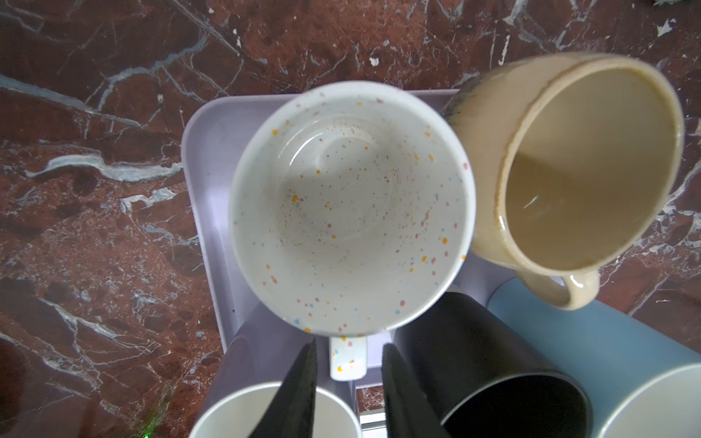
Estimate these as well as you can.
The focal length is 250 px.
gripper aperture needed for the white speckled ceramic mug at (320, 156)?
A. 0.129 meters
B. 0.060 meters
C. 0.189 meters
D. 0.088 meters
D.
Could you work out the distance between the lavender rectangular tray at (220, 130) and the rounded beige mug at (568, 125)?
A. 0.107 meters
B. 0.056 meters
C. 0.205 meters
C.
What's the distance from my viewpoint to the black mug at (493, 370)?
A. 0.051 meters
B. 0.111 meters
B.
